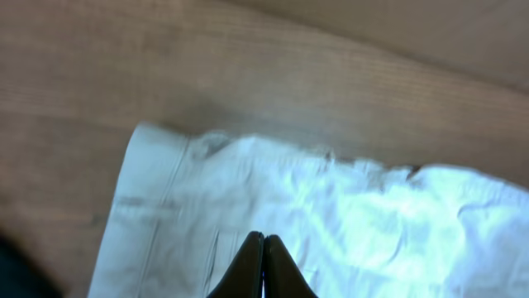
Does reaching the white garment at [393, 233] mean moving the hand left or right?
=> Right for the white garment at [393, 233].
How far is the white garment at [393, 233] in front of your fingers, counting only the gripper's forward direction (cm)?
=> About 14.6 cm.
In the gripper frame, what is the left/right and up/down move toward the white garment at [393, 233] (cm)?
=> Move the gripper 13.7 cm right and 13.2 cm down.
